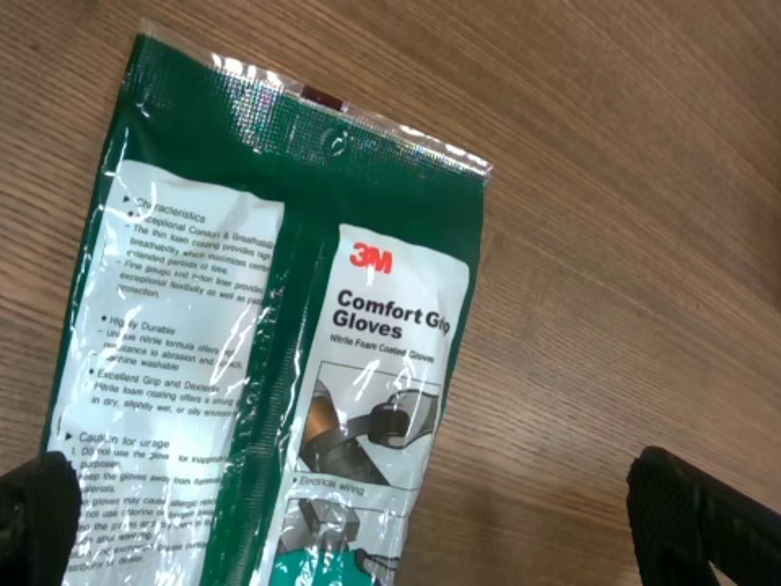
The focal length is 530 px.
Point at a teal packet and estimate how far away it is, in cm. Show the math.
Location: (279, 253)
Opposite edges: (70, 296), (447, 384)
Apparent size = √((447 - 70)² + (384 - 296)²) = 387 px
Physical size ≈ 13.2 cm
Depth = focal length · physical size / apparent size = 530 · 13.2 / 387 = 18.1 cm
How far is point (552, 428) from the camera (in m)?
0.245
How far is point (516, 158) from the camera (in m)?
0.232
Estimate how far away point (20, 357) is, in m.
0.154
